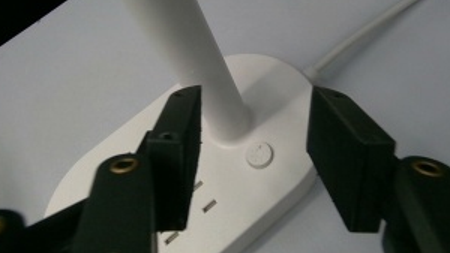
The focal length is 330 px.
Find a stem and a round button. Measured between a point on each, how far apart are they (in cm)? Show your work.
Stem: pixel (161, 3), depth ≈ 9.9 cm
Round button: pixel (260, 154), depth ≈ 17.1 cm
Gap across the image ≈ 7.2 cm
Depth gap = 17.1 − 9.9 = 7.2 cm
Straight-line distance = √(gap across the image² + depth gap²) = √(7.2² + 7.2²) = 10.2 cm
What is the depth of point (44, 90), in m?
0.293
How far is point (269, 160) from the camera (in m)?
0.168
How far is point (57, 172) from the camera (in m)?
0.241
